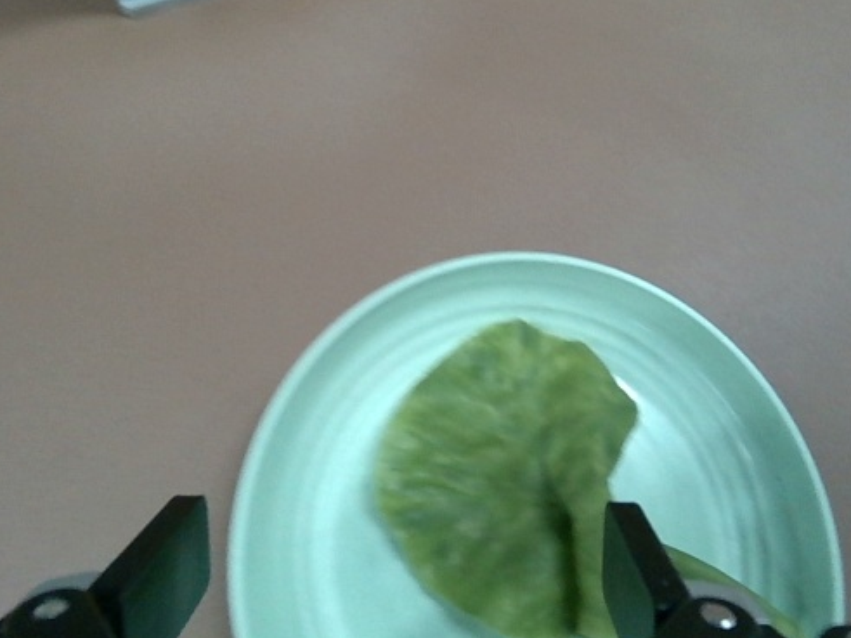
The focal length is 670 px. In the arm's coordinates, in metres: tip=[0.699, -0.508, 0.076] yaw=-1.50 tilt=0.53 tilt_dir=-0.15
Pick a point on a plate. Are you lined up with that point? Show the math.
Plate: at (330, 611)
Where the gripper would land: (395, 550)
Offset right in the image: about -0.020 m
Offset up in the image: about -0.018 m
Image right, in the arm's axes = (cos(yaw), sin(yaw)) = (cos(-1.50), sin(-1.50)) = (0.071, -0.997)
Image up, in the arm's axes = (-sin(yaw), cos(yaw)) = (0.997, 0.071)
Move = offset right * image right + offset up * image up = -0.020 * (0.071, -0.997) + (-0.018) * (0.997, 0.071) = (-0.019, 0.019) m
Target = tip + move = (0.699, -0.508) + (-0.019, 0.019) = (0.680, -0.489) m
Distance to move = sqrt((-0.019)^2 + 0.019^2) = 0.027 m
Lined up (within 0.02 m)? 0.027 >= 0.02, so no
